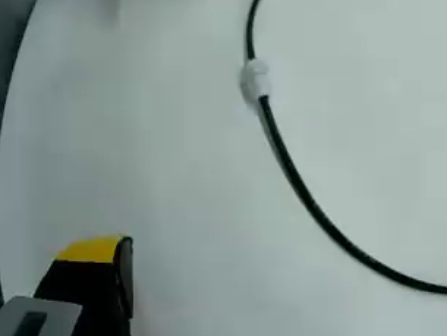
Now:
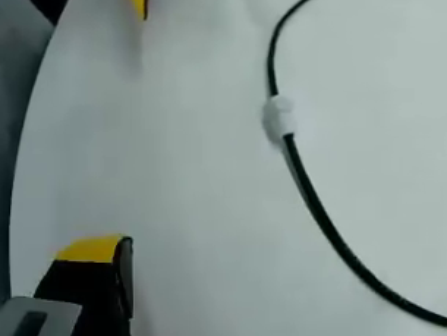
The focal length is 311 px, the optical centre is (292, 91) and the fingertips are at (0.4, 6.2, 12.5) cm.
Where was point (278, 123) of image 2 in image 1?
[254, 85]
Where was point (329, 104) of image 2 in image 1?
[304, 70]
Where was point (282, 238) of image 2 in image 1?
[257, 198]
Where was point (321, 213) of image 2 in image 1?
[295, 175]
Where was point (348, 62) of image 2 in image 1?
[326, 31]
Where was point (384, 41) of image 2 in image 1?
[363, 14]
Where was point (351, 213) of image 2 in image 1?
[323, 176]
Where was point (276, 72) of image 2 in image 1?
[254, 37]
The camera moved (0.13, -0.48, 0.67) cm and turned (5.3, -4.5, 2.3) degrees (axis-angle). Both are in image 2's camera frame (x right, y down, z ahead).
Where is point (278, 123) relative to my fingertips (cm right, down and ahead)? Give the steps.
Same point in image 1: (254, 85)
Lens distortion: small
Without the rotation = (254, 85) rotated by (-5.3, 4.5, -2.3) degrees = (279, 115)
Disparity in y = 115 - 123 = -8 px, too small to triangulate
Depth: about 23.7 cm
Right of the camera = (x - centre x) * depth / focal length = (278 - 292) * 23.7 / 311 = -1.1 cm
Down from the camera = (y - centre y) * depth / focal length = (123 - 91) * 23.7 / 311 = 2.4 cm
Offset = (right, down, depth) - fingertips = (-1.1, 2.4, 23.7) - (0.4, 6.2, 12.5) = (-1.5, -3.8, 11.2) cm
Between the fingers? no
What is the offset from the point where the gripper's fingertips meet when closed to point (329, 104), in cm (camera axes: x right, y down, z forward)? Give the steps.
Same point in image 1: (304, 70)
Lens distortion: small
Without the rotation = (304, 70) rotated by (-5.3, 4.5, -2.3) degrees = (328, 98)
Disparity in y = 98 - 104 = -6 px, too small to triangulate
Depth: about 25.4 cm
Right of the camera = (x - centre x) * depth / focal length = (329 - 292) * 25.4 / 311 = 3.0 cm
Down from the camera = (y - centre y) * depth / focal length = (104 - 91) * 25.4 / 311 = 1.1 cm
Offset = (right, down, depth) - fingertips = (3.0, 1.1, 25.4) - (0.4, 6.2, 12.5) = (2.6, -5.1, 12.9) cm
Between the fingers? no
